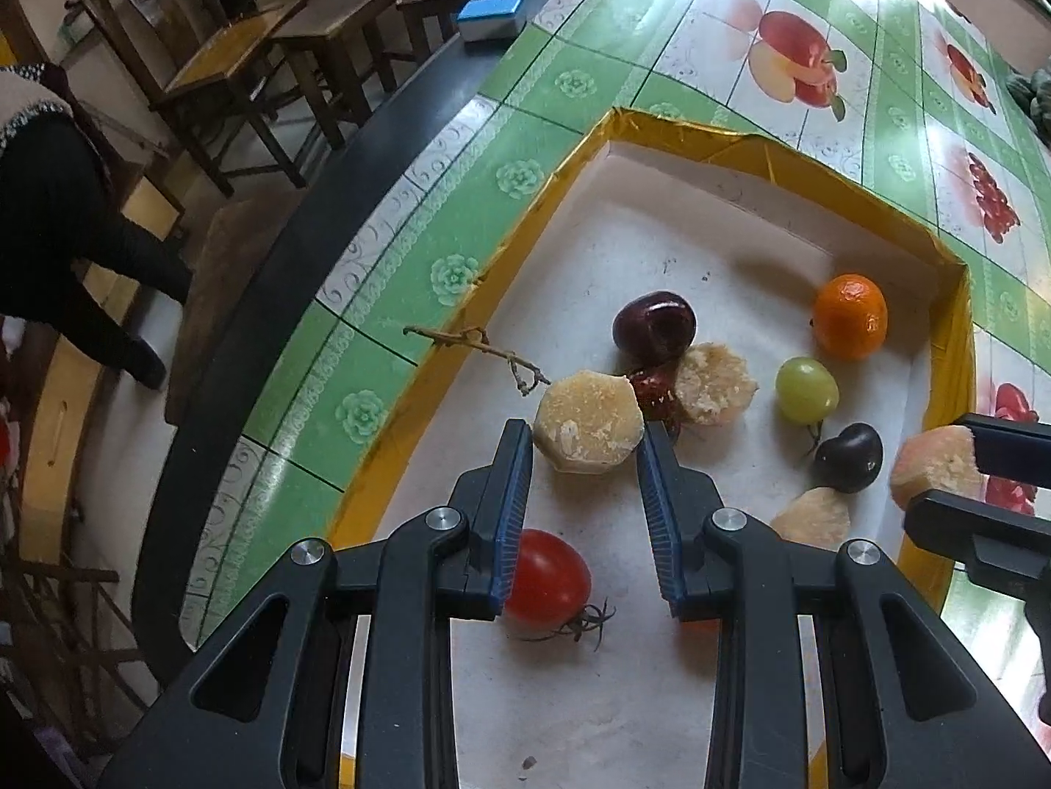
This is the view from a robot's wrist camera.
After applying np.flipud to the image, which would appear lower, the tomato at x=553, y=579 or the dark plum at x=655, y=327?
The dark plum
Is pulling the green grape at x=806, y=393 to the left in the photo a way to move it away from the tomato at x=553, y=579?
No
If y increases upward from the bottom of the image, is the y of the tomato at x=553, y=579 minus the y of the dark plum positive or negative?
Negative
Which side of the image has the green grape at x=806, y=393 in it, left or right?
Right
